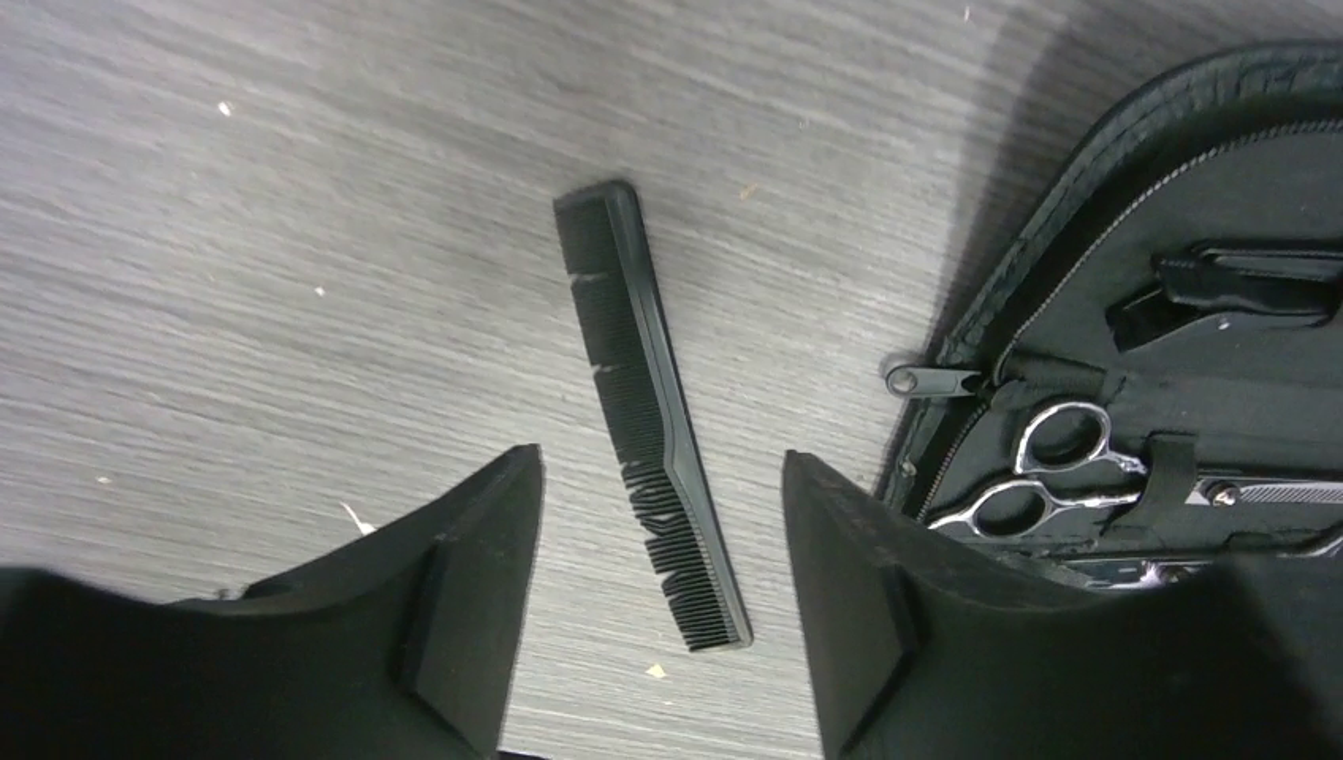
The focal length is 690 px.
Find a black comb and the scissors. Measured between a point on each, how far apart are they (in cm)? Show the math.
Black comb: at (604, 241), depth ≈ 17.3 cm
Scissors: at (1028, 467), depth ≈ 20.3 cm
Offset in the image plane ≈ 13.8 cm
Depth offset = 20.3 - 17.3 = 3.0 cm
Total distance = √(offset in the image plane² + depth offset²) = √(13.8² + 3.0²) = 14.1 cm
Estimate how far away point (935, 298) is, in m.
0.19
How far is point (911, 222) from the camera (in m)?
0.18
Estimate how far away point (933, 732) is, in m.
0.07
